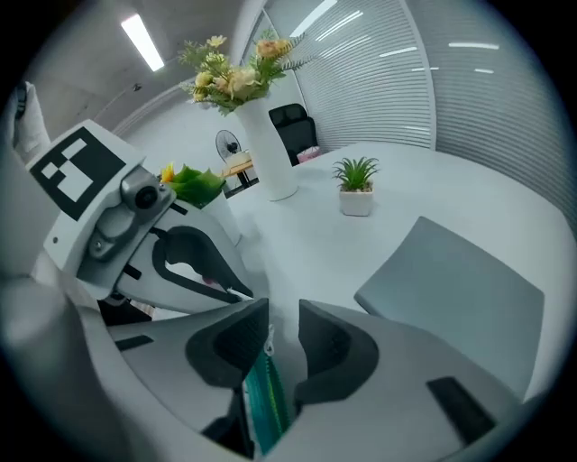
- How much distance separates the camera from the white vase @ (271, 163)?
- about 291 millimetres
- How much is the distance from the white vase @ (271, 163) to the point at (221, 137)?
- about 2517 millimetres
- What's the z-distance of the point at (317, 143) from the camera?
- about 1183 millimetres
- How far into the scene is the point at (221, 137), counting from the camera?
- about 1986 millimetres
